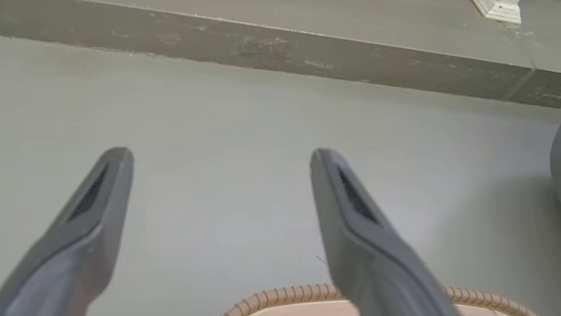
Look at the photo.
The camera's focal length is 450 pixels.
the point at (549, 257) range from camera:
60.7 cm
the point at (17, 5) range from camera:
51.1 cm
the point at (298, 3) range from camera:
65.8 cm
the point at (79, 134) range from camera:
49.5 cm
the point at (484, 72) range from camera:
72.8 cm
